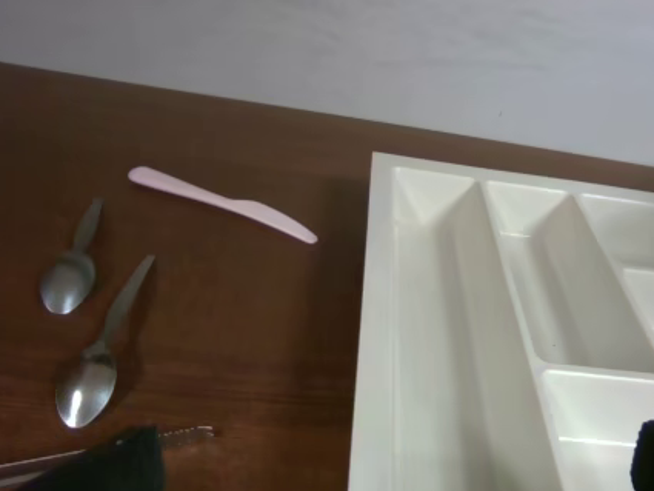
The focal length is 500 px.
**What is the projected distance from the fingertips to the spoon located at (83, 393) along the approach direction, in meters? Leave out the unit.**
0.127

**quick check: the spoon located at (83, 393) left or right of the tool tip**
left

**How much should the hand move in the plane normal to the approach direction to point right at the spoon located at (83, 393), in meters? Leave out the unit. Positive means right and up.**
(-0.161, -0.092)

